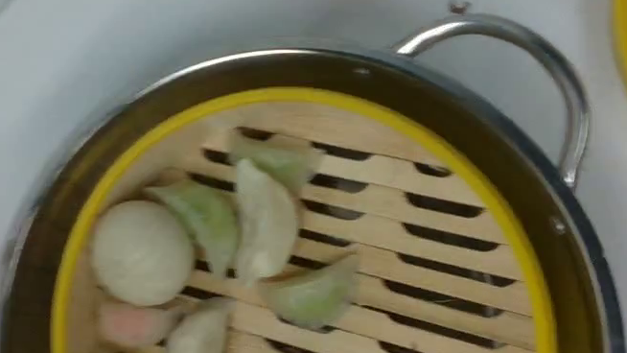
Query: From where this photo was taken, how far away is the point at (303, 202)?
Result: Close to 40.8 cm.
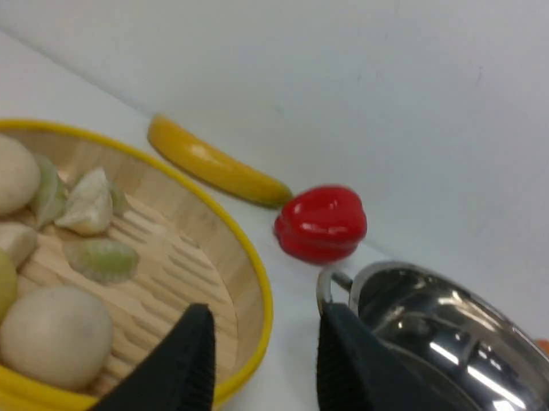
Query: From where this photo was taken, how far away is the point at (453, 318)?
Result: Close to 46.2 cm.
